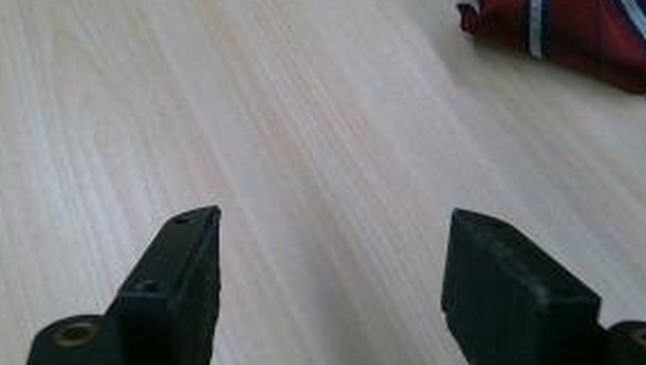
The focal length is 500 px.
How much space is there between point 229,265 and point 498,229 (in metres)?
0.10

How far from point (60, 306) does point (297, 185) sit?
3.76 inches

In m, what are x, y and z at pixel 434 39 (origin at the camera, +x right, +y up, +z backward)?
(0.042, 0.054, -0.195)

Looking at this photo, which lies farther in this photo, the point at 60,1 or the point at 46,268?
the point at 60,1

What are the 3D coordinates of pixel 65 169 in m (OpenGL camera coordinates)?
(-0.101, 0.005, -0.186)

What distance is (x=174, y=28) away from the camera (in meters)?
0.20

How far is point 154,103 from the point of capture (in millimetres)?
193

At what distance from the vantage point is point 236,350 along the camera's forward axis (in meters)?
0.16

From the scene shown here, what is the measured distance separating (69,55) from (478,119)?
0.17 m

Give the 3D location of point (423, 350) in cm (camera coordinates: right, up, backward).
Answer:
(3.2, -5.4, -15.8)

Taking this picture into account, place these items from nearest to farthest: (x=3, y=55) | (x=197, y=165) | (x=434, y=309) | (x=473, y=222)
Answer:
(x=473, y=222) < (x=434, y=309) < (x=197, y=165) < (x=3, y=55)

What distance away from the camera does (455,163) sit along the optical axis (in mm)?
178

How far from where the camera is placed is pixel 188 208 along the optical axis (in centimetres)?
17.8

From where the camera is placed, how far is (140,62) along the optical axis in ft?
0.66

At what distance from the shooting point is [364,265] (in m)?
0.17

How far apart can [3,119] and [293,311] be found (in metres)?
0.14

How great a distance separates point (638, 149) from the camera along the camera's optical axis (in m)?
0.18

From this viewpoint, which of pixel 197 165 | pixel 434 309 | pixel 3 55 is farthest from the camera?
pixel 3 55

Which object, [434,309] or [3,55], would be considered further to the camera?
[3,55]

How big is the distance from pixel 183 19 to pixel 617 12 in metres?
0.16

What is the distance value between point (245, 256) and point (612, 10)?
14.6 centimetres

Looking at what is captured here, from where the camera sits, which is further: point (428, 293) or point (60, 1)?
point (60, 1)

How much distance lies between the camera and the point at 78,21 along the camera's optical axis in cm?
20.9
